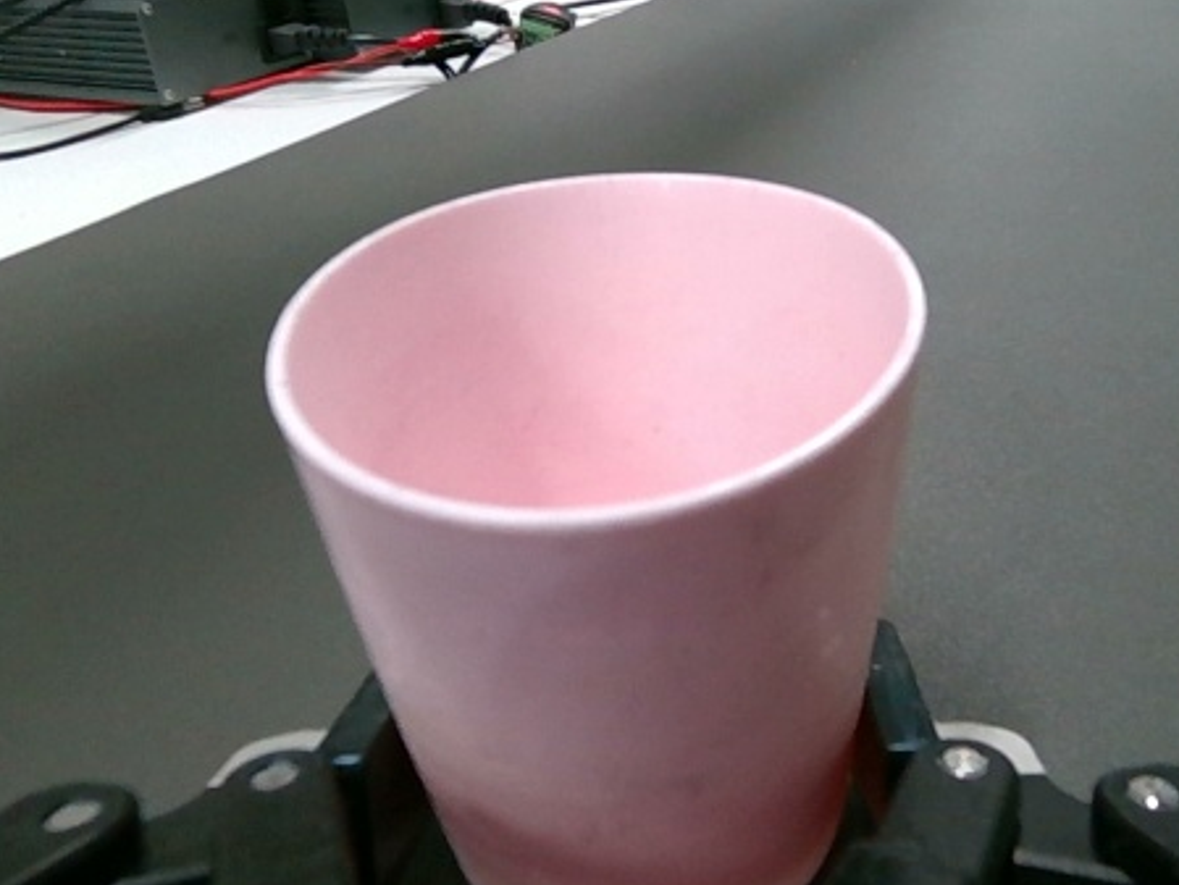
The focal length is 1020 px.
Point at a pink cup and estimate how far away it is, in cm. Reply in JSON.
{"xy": [594, 410], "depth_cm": 14.9}
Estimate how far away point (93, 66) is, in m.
0.546
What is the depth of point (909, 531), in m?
0.204
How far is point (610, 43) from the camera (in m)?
0.647
